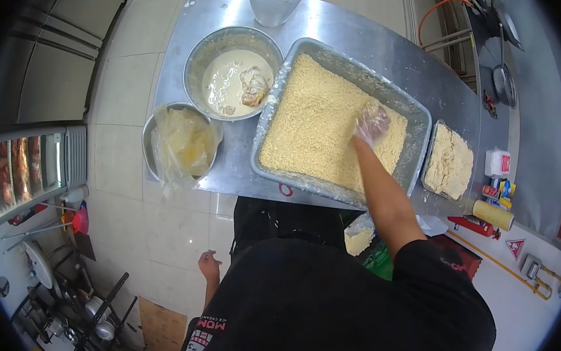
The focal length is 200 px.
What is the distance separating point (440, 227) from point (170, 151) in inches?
61.30

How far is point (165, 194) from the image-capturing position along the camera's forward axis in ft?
1.442

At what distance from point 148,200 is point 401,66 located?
1.882m

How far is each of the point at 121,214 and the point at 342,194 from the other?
1.914m

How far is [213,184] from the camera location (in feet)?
1.840

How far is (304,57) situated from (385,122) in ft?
0.940

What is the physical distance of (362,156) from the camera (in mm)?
463

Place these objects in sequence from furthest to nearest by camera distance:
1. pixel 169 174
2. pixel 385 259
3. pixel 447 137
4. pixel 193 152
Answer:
pixel 447 137 → pixel 193 152 → pixel 169 174 → pixel 385 259

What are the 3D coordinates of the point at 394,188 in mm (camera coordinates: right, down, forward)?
(237, 27, 370)

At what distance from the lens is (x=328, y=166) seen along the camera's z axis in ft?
1.856

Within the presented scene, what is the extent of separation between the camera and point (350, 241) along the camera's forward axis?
1.141 m

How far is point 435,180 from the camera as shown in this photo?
615 mm

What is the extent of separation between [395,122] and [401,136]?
48 millimetres

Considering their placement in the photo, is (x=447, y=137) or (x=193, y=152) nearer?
(x=193, y=152)

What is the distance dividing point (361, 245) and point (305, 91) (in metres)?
1.057

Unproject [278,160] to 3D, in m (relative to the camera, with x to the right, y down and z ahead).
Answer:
(-0.005, -0.035, 0.477)

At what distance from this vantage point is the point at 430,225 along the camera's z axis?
1.036m

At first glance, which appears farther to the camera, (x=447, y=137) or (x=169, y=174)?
(x=447, y=137)

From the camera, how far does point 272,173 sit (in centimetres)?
43.8

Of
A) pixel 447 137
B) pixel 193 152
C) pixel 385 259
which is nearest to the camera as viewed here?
pixel 385 259

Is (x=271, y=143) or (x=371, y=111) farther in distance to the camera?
(x=371, y=111)

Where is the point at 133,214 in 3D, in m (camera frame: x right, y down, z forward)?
(-1.329, 0.351, 1.427)

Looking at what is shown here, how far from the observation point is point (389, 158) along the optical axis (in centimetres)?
56.2
